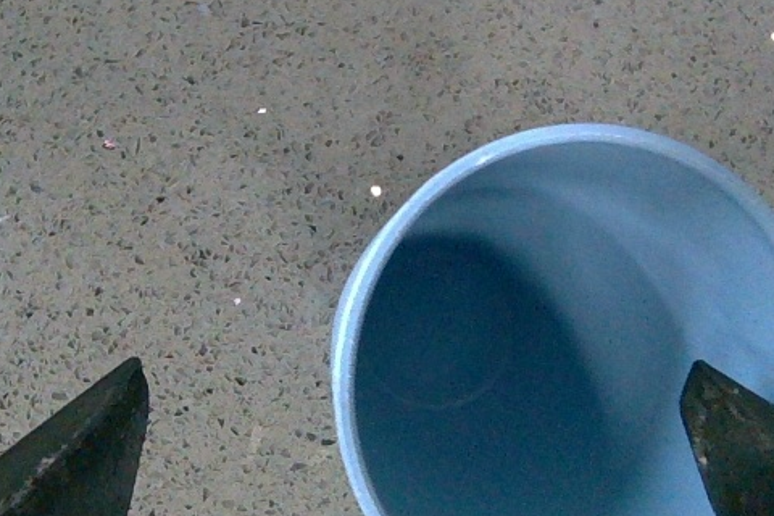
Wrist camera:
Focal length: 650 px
Input: Determine the axial distance between the fingertips and the light-blue cup at (529, 315). In mm, please.
Output: 78
Input: To get my fingers lined up with the light-blue cup at (529, 315), which way and how far do I move sideways? In mm, please. Positive means right.
Output: +44
